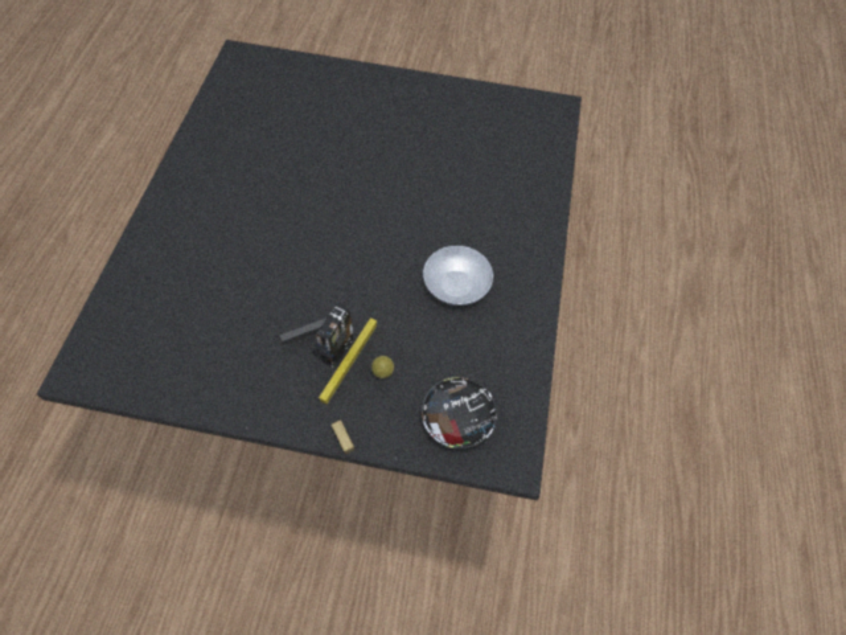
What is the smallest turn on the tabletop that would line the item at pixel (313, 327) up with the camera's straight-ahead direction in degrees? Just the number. 62
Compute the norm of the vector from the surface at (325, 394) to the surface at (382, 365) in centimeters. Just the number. 11.1
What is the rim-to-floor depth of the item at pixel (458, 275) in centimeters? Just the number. 3.3
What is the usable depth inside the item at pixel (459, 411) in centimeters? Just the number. 3.1
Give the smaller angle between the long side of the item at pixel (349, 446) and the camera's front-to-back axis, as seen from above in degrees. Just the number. 32
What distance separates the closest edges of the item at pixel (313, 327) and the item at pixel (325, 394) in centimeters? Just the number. 5.5
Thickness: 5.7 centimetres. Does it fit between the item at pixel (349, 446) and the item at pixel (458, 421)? yep
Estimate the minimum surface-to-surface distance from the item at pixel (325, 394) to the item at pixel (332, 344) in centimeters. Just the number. 1.3
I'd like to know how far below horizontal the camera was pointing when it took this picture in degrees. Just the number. 60
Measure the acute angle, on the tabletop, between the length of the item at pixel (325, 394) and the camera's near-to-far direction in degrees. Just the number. 24
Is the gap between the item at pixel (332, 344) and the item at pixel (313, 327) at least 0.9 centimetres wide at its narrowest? yep
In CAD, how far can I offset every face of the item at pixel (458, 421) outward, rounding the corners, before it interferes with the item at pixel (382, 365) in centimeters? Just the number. 7.7
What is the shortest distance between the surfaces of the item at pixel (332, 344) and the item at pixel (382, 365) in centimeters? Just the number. 6.3
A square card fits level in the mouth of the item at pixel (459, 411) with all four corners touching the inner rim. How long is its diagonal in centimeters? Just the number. 12.4
